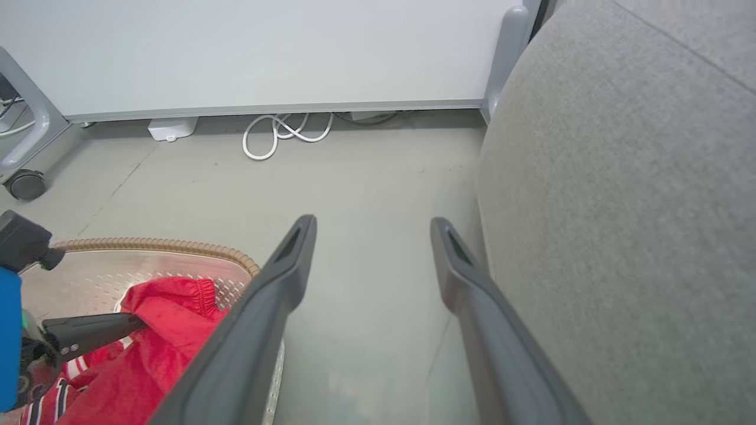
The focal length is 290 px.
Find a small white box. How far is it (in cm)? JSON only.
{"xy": [172, 126], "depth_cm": 64.4}
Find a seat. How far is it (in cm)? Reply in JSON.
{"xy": [620, 207], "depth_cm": 13.0}
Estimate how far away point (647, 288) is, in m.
0.111
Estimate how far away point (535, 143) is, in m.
0.212
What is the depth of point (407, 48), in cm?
50.2
